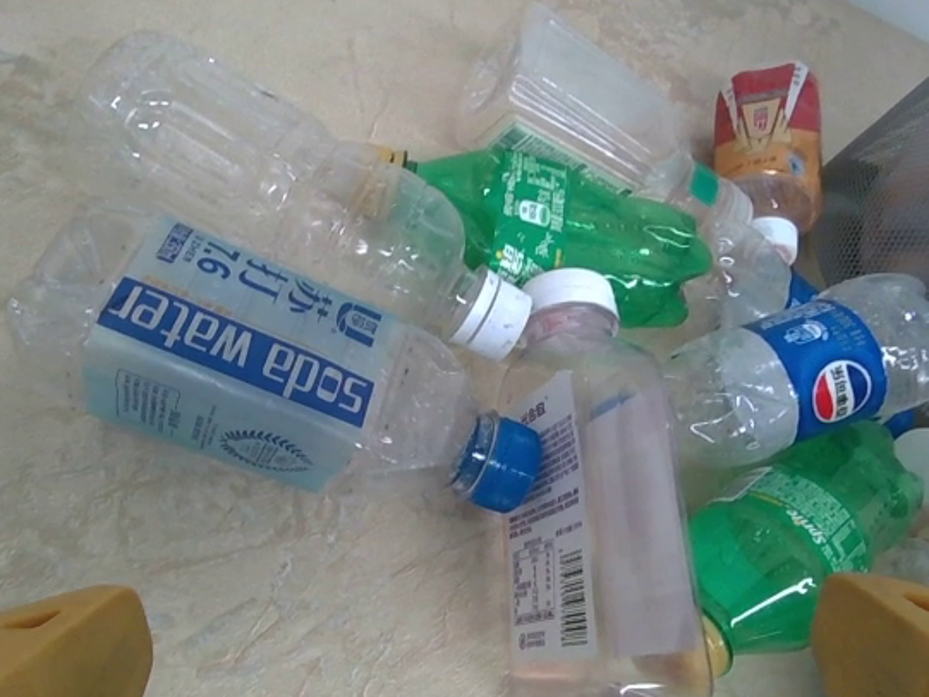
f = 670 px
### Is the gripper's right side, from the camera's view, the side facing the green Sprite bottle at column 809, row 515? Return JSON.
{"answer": "yes"}

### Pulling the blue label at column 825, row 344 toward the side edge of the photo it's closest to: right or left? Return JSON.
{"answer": "right"}

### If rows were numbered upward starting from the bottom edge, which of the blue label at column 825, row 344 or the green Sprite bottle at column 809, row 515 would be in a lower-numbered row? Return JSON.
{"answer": "the green Sprite bottle"}

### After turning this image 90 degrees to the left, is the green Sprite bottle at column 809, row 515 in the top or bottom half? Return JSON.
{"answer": "top"}

